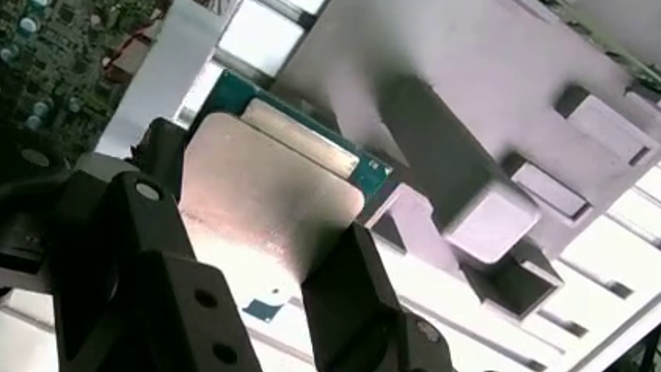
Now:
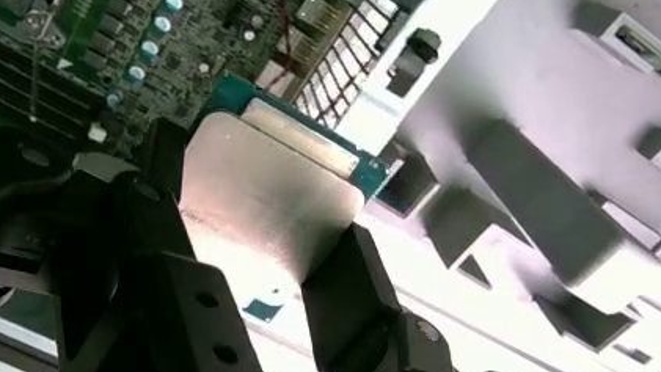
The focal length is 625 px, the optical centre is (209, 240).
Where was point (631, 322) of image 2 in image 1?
[553, 288]
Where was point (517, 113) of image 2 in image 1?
[428, 70]
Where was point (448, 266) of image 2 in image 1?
hidden
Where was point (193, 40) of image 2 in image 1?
out of view
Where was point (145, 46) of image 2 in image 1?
out of view
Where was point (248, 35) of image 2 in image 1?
out of view
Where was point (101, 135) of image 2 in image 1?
out of view
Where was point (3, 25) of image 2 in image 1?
out of view
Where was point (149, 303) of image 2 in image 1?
on the gripper
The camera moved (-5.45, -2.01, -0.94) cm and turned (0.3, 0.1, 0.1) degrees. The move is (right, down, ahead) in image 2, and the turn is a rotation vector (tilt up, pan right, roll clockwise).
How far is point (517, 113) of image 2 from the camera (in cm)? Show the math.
Same point in image 1: (428, 70)
Lens distortion: small
Corrected for the turn = (428, 70) rotated by (-0.3, -0.1, -0.1) degrees = (426, 73)
Disparity in x = 426 - 517 = -91 px
Pixels from centre = 426 - 209 = 217 px
Depth = (focal length * move right - pixels from centre * move ahead) / disparity = (625 * (-5.45) - 217 * (-0.94)) / (-91) = (-3406.25 - (-203.98)) / (-91) = -3202.27 / (-91) = 35.2 cm
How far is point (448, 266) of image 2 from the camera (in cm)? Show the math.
Same point in image 1: hidden, so can't triangulate
Depth by eye ~ 36.1 cm
